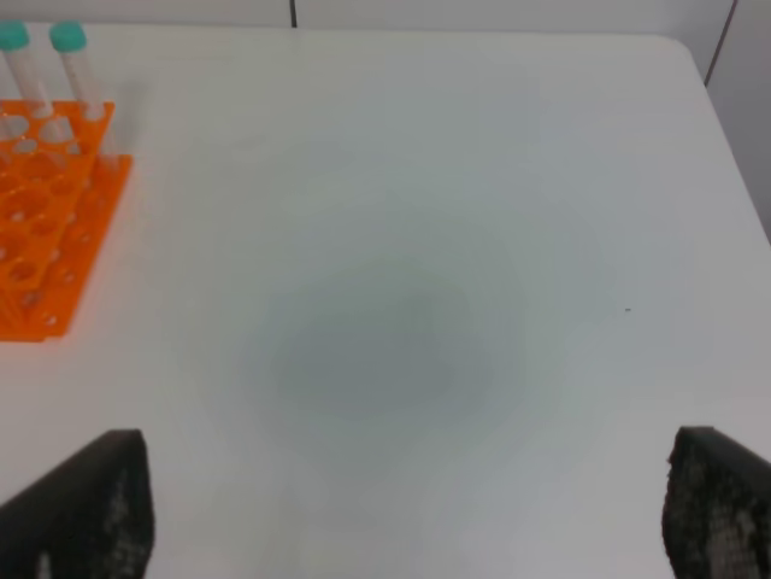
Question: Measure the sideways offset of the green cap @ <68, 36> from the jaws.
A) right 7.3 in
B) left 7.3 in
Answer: B

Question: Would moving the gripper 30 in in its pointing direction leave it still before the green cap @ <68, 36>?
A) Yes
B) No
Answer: B

